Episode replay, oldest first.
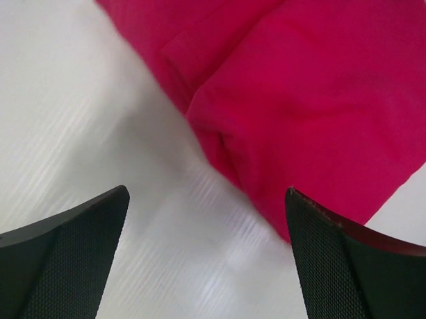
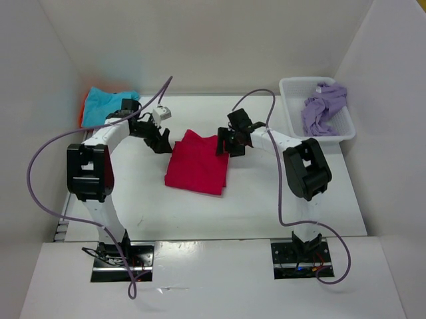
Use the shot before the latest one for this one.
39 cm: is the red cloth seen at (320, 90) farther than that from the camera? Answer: No
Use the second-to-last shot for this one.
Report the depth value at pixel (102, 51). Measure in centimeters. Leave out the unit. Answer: 20.3
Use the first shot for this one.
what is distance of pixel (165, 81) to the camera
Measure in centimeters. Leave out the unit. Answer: 20.5
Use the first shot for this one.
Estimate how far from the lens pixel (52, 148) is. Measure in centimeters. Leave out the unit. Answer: 19.9
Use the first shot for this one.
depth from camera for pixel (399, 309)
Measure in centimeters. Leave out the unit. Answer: 6.1
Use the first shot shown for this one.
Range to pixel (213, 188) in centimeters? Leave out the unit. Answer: 22.8
